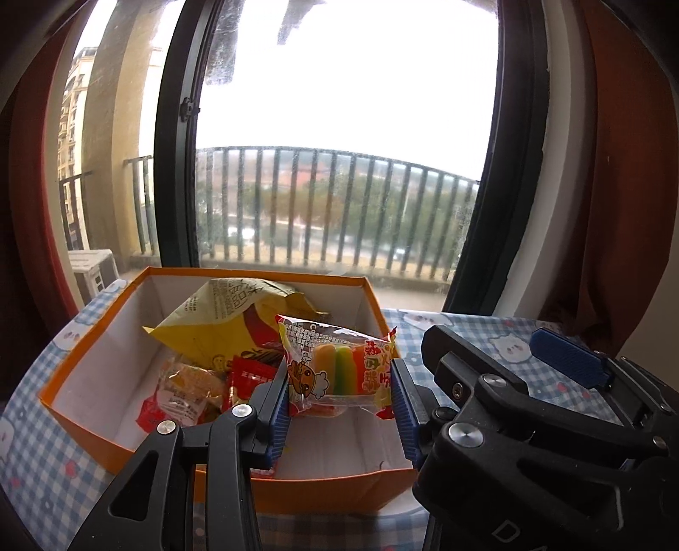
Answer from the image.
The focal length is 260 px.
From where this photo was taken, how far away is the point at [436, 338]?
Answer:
About 3.9 in from the camera.
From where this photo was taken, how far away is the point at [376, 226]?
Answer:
About 24.2 in from the camera.
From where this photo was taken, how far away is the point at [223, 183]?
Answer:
About 21.2 in from the camera.
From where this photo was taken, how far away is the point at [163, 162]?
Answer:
About 16.6 in from the camera.
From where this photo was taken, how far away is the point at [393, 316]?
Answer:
About 18.2 in from the camera.
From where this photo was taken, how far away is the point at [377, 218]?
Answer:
About 23.8 in from the camera.
